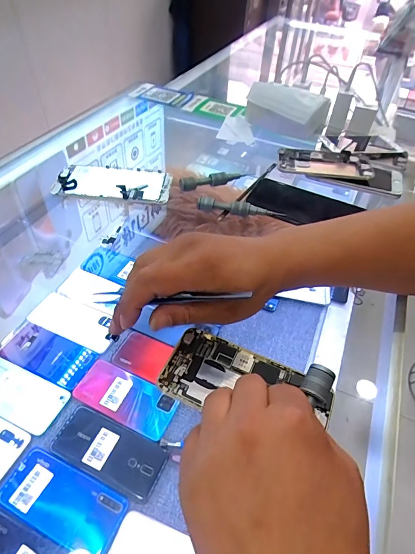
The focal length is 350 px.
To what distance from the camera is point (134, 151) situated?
7.189 feet

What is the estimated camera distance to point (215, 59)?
2.030 m

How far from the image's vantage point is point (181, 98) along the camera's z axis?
2.260 ft

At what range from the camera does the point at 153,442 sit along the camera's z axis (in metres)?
0.512

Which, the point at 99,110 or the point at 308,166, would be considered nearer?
the point at 308,166

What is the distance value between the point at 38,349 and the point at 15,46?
145.3 centimetres

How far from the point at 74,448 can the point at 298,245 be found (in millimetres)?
425

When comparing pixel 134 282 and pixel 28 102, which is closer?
pixel 134 282

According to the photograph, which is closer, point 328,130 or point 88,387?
point 88,387

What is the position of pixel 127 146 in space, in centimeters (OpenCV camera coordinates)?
(-48.6, -79.0, 212.5)

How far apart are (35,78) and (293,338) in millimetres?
1625

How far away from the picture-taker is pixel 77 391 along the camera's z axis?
0.552 meters

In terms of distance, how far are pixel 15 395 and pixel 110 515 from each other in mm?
231

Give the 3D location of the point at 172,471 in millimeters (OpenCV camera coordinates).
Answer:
(-48, 271, 486)

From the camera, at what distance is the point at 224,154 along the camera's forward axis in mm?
1147

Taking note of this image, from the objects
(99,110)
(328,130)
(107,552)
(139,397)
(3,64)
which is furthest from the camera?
(99,110)

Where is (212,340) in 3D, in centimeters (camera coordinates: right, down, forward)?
(0.4, 5.7, 31.8)

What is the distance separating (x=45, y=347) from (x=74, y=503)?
0.823 ft

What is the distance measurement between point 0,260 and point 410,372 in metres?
1.801

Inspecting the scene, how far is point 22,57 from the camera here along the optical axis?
1.474 m

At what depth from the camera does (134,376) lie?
0.576 meters

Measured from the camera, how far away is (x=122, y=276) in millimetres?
728

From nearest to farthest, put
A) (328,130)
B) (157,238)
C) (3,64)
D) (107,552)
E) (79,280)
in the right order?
1. (107,552)
2. (328,130)
3. (79,280)
4. (157,238)
5. (3,64)
